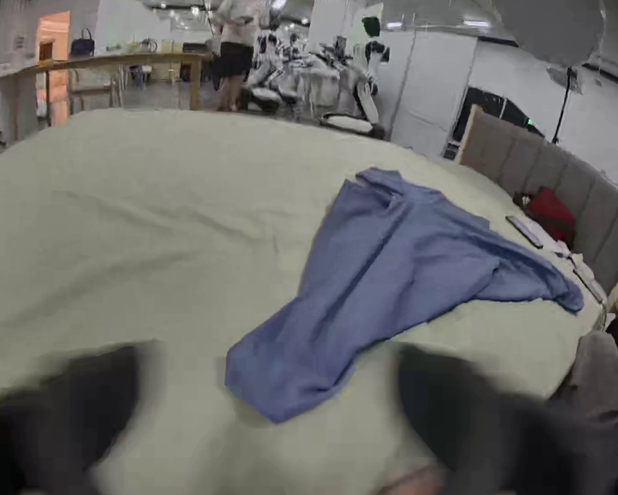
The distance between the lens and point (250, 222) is 32.1 cm.
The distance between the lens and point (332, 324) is 21.7 cm.
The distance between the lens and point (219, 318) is 19.7 cm.
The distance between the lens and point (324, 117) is 255.0 cm.
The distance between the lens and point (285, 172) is 49.4 cm.
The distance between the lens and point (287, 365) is 17.5 cm.
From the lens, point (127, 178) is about 33.8 cm away.
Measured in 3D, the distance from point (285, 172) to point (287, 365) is 39.9 cm.
